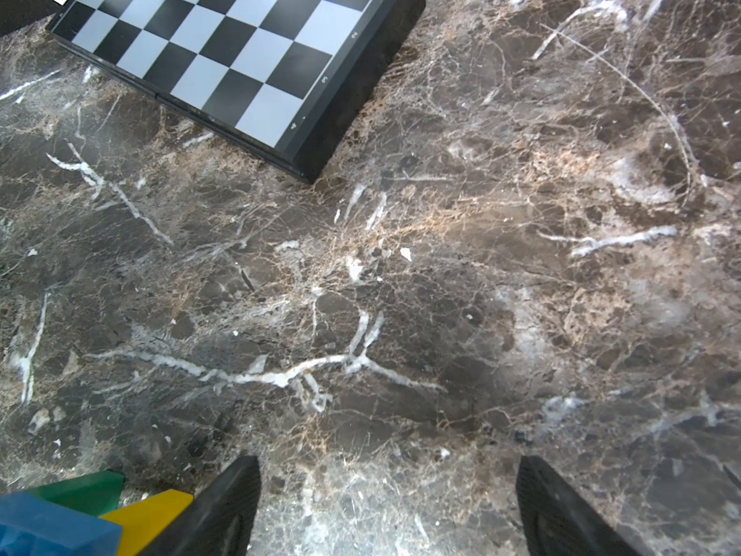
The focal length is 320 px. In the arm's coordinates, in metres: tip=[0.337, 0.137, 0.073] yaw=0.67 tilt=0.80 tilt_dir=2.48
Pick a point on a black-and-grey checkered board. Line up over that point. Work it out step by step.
Black-and-grey checkered board: at (238, 57)
Going straight down, the gripper lands at: (417, 441)
Error right in the image ≈ -0.105 m
Error up in the image ≈ 0.212 m
Image right, in the arm's axes = (cos(yaw), sin(yaw)) = (cos(0.67), sin(0.67)) = (0.784, 0.621)
Image up, in the arm's axes = (-sin(yaw), cos(yaw)) = (-0.621, 0.784)
Move = error right × image right + error up × image up = -0.105 × (0.784, 0.621) + 0.212 × (-0.621, 0.784) = (-0.214, 0.101) m
Target = tip + move = (0.337, 0.137) + (-0.214, 0.101) = (0.123, 0.238) m
Length of the move = √((-0.214)² + 0.101²) = 0.237 m
Lined up already (within 0.02 m)? 0.237 ≥ 0.02, so no
